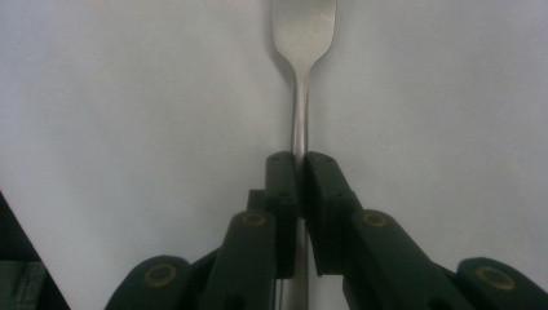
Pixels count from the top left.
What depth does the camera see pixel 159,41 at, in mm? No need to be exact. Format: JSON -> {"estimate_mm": 117}
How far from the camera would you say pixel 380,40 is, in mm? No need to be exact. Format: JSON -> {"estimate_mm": 112}
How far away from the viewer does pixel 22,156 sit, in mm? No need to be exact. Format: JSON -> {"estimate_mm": 122}
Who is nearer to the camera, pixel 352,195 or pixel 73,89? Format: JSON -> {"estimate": "pixel 352,195"}
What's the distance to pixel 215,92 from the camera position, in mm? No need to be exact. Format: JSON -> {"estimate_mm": 117}
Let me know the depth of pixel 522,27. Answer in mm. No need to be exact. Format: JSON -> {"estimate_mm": 110}
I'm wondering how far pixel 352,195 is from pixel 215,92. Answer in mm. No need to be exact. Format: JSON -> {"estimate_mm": 72}
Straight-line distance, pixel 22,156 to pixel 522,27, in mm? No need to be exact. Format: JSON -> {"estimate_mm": 214}
